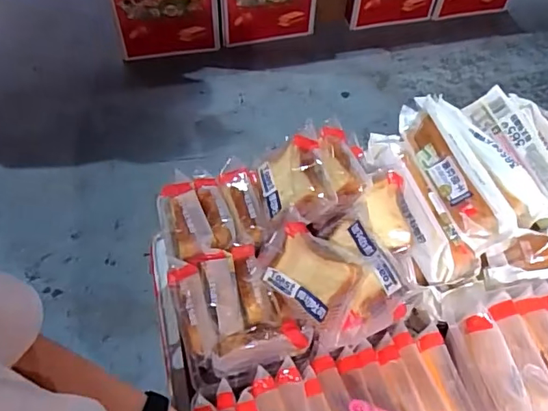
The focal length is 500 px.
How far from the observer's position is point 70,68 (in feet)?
5.994

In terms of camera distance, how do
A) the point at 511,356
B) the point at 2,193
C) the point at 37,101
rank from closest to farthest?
the point at 511,356
the point at 2,193
the point at 37,101

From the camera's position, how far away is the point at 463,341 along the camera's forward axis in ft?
1.833

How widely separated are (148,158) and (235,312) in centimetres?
118.2

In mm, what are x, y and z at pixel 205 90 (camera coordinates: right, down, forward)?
(-253, -426, 1833)

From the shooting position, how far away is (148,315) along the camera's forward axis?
4.845 feet

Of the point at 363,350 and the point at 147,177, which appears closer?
the point at 363,350

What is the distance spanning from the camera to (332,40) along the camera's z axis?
194.1 cm

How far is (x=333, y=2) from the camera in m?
1.878

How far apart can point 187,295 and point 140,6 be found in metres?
1.362

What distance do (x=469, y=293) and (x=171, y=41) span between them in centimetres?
154.1

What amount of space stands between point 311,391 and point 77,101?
1537 mm

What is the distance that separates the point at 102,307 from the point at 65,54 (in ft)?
3.206

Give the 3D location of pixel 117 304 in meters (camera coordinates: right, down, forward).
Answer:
(-0.454, 0.286, 1.490)

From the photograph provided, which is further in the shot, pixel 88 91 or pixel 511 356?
pixel 88 91

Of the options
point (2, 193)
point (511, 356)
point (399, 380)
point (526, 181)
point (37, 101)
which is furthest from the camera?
point (37, 101)

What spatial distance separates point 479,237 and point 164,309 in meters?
0.469

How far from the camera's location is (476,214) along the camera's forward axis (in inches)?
24.82

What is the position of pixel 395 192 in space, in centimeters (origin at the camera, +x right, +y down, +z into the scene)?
(16.2, -1.8, 65.5)

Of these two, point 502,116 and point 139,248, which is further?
point 139,248

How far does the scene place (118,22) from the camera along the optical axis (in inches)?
69.31

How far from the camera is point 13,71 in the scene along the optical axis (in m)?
1.800

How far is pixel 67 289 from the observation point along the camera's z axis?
1.488 m
